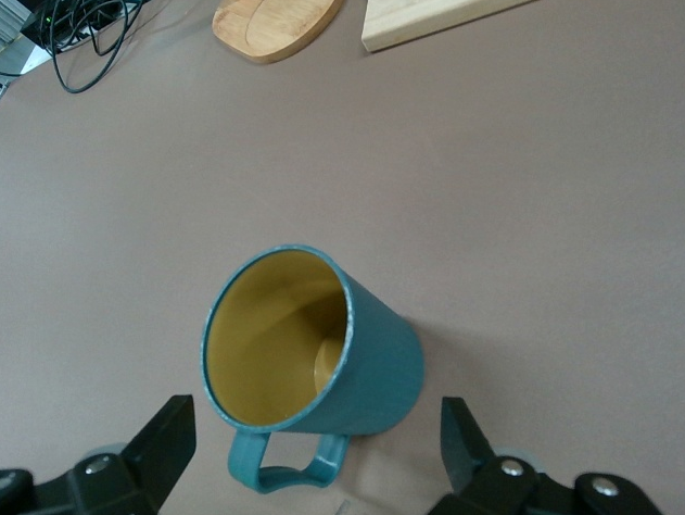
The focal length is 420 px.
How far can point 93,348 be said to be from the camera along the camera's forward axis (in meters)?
0.406

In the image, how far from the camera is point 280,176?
37.2 cm

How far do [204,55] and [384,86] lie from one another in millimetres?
309

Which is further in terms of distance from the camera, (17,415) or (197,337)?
(17,415)

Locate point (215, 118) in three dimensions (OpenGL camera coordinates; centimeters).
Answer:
(-14.1, 15.3, -46.6)

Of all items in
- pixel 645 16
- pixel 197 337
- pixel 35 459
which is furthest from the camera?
pixel 35 459

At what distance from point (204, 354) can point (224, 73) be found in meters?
0.410

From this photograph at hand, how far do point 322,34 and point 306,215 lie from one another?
0.216 m

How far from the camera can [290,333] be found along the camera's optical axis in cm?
24.4

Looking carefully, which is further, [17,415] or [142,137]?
[142,137]

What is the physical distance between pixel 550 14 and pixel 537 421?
276 mm

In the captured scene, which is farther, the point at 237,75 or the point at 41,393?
the point at 237,75

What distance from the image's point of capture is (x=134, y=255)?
17.21 inches

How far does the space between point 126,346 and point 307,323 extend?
22.4cm

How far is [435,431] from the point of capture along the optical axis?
225 millimetres

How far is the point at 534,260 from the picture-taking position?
236 millimetres

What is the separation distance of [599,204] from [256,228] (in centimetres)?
25.2

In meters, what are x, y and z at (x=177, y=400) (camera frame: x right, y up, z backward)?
(-0.057, -0.049, -0.143)

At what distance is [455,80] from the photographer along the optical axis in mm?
318

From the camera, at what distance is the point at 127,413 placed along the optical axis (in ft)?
1.139

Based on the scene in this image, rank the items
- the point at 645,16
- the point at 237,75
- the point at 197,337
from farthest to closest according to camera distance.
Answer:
the point at 237,75 → the point at 197,337 → the point at 645,16

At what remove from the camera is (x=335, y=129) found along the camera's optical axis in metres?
0.361

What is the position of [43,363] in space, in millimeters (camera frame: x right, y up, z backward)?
(-315, -112, -440)
